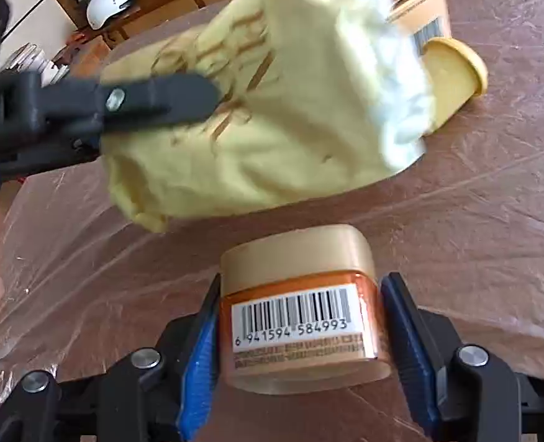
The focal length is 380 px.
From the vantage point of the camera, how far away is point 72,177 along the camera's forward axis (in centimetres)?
27.6

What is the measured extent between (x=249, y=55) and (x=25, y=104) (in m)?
0.07

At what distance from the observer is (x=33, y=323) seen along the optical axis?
0.21m

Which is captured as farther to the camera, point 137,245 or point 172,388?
point 137,245

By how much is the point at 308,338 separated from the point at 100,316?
14.5cm

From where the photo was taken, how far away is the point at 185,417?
0.07 metres

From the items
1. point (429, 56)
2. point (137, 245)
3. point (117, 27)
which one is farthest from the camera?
point (117, 27)

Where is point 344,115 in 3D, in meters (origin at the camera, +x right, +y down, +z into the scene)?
(0.023, -0.033, 0.116)

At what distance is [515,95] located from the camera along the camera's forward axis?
151 mm

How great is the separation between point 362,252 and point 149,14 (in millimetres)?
1844

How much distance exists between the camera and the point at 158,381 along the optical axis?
7.5 centimetres

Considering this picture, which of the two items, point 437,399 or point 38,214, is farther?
point 38,214

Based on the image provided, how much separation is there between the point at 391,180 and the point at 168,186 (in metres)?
0.09

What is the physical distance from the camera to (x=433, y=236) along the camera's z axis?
13.7 centimetres

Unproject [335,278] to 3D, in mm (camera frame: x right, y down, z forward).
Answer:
(15, 14, 92)

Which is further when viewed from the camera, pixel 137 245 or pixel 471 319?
pixel 137 245

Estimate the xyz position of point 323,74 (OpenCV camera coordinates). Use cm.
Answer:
(1.5, -4.6, 11.2)

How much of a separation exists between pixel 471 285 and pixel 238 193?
8.7cm

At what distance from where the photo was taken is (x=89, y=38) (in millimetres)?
1672

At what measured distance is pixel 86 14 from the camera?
70.39 inches

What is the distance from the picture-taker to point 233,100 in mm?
121

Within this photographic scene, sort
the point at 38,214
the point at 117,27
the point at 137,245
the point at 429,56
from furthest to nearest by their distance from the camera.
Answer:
the point at 117,27 → the point at 38,214 → the point at 137,245 → the point at 429,56

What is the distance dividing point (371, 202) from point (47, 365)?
7.90 inches
